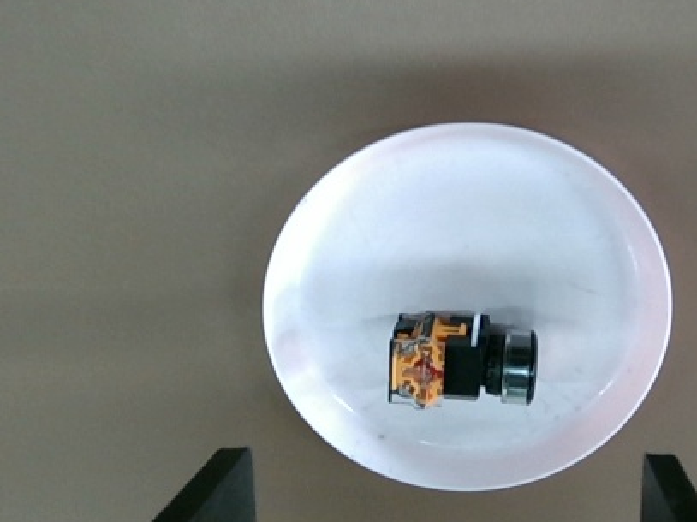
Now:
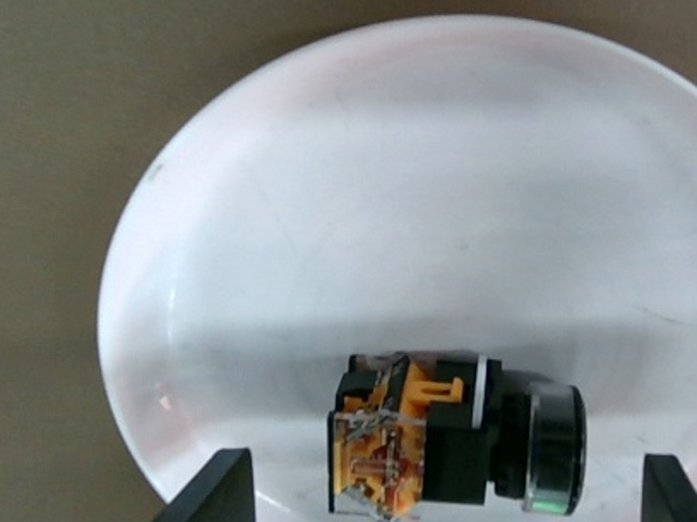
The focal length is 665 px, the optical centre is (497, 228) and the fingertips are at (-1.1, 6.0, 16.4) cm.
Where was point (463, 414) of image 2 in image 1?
[466, 340]
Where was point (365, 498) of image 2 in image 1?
[409, 394]
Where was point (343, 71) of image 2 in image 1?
[400, 150]
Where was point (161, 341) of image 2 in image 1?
[292, 303]
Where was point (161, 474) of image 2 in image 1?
[289, 383]
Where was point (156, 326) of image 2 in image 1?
[290, 294]
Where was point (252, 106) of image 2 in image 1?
[352, 169]
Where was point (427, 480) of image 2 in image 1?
[445, 381]
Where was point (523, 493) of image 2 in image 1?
[500, 391]
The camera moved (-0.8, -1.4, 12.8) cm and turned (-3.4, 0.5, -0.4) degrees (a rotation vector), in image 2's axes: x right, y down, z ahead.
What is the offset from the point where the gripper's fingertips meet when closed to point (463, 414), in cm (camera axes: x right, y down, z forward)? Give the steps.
In image 1: (466, 340)
Lens distortion: small
Without the rotation = (466, 340) rotated by (3.4, -0.5, 0.4) degrees = (460, 300)
Shift in y = 300 - 414 = -114 px
Pixels from centre = 300 - 228 = 72 px
Depth = (focal length * move down - pixels from centre * move ahead) / shift = (665 * (-1.4) - 72 * 12.8) / (-114) = (-931 - 921.6) / (-114) = -1852.6 / (-114) = 16.3 cm
Right of the camera = (x - centre x) * depth / focal length = (463 - 497) * 16.3 / 665 = -0.8 cm
Down from the camera = (y - centre y) * depth / focal length = (414 - 228) * 16.3 / 665 = 4.6 cm
From the fingertips = (right, down, depth) - fingertips = (-0.8, 4.6, 16.3) - (-1.1, 6.0, 16.4) = (0.3, -1.4, -0.1) cm
Between the fingers? maybe
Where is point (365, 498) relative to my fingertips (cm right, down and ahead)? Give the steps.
In image 1: (409, 394)
Lens distortion: small
Without the rotation = (409, 394) rotated by (3.4, -0.5, 0.4) degrees = (403, 352)
Shift in y = 352 - 498 = -146 px
Pixels from centre = 352 - 228 = 124 px
Depth = (focal length * move down - pixels from centre * move ahead) / shift = (665 * (-1.4) - 124 * 12.8) / (-146) = (-931 - 1587.2) / (-146) = -2518.2 / (-146) = 17.2 cm
Right of the camera = (x - centre x) * depth / focal length = (365 - 497) * 17.2 / 665 = -3.4 cm
Down from the camera = (y - centre y) * depth / focal length = (498 - 228) * 17.2 / 665 = 7.0 cm
From the fingertips = (right, down, depth) - fingertips = (-3.4, 7.0, 17.2) - (-1.1, 6.0, 16.4) = (-2.3, 1.0, 0.8) cm
Between the fingers? maybe
